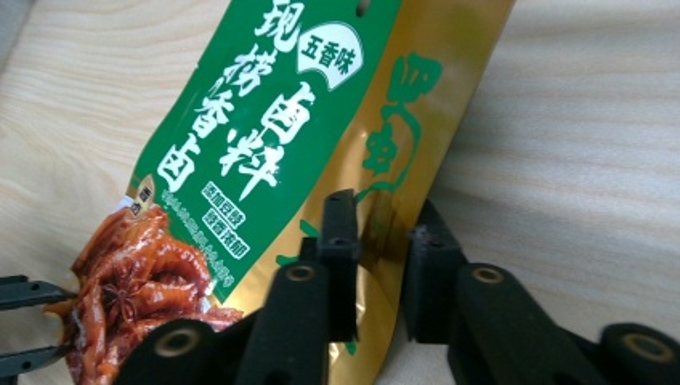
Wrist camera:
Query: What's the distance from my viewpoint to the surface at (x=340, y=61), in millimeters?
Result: 114 mm
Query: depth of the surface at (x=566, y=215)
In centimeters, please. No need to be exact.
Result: 10 cm
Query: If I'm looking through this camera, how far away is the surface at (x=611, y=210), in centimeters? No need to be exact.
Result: 10 cm
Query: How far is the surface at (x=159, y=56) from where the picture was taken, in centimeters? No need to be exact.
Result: 21 cm
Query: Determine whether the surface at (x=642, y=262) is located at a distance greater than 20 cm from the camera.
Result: No
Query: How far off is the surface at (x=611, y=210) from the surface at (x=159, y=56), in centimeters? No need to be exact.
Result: 23 cm
